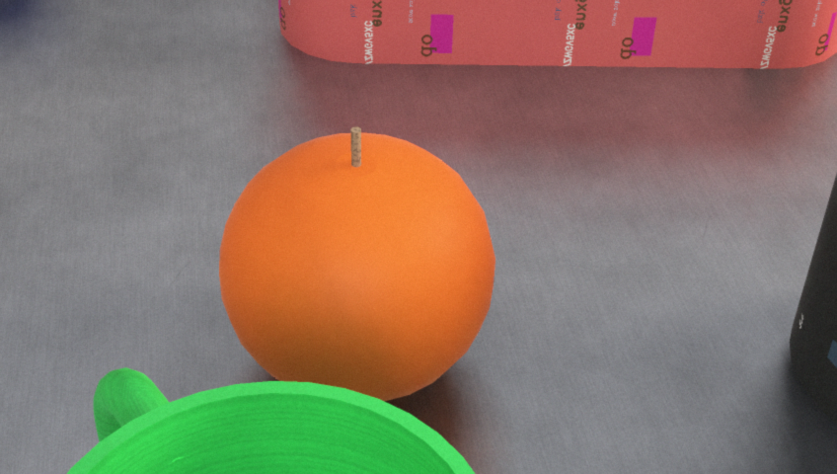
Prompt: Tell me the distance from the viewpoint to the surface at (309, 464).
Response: 23.3 cm

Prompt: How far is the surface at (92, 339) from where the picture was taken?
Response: 34.6 cm

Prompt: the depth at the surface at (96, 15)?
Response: 49.0 cm

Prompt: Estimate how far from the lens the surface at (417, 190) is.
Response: 29.8 cm

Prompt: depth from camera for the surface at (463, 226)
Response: 30.1 cm

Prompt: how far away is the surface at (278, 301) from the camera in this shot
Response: 29.1 cm

